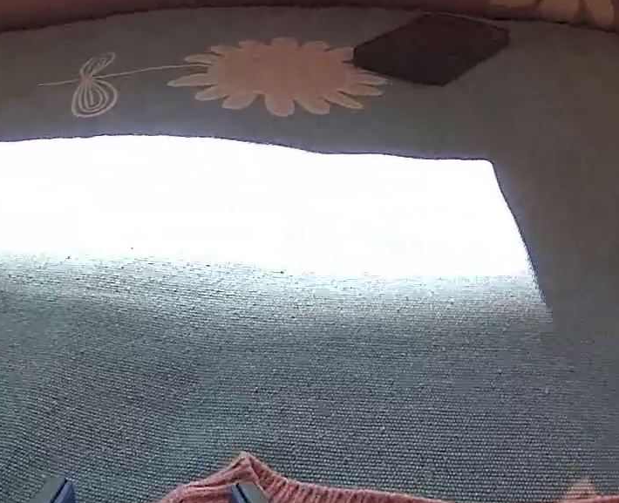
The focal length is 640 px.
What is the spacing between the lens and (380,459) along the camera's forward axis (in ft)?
0.663

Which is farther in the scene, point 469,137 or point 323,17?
point 323,17

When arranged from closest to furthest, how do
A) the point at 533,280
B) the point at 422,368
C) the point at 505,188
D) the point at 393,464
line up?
the point at 393,464 < the point at 422,368 < the point at 533,280 < the point at 505,188

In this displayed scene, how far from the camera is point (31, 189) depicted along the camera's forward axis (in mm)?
340

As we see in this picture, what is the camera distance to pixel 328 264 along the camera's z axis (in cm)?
28.2

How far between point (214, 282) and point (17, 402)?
0.315 ft

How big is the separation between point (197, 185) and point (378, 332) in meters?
0.137

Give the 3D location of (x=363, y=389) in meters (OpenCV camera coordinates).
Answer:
(0.020, 0.048, 0.226)

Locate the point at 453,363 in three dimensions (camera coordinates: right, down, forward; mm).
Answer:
(54, 40, 235)

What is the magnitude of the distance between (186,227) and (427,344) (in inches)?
5.07

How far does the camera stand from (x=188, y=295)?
26.6 cm

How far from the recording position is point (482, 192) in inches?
12.97

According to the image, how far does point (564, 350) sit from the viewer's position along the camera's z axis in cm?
24.0

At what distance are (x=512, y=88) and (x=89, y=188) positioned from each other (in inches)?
11.68

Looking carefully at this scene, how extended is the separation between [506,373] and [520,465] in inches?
1.59

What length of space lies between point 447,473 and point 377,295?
87mm

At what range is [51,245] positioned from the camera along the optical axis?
29.7cm

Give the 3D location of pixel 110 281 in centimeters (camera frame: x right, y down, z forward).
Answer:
(-8.6, 1.2, 27.3)

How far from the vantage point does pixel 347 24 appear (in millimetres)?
548

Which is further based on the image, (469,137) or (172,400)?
(469,137)

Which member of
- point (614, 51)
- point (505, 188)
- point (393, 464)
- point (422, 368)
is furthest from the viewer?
point (614, 51)

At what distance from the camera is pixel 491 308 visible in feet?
0.850

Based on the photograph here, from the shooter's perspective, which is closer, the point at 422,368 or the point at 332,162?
the point at 422,368
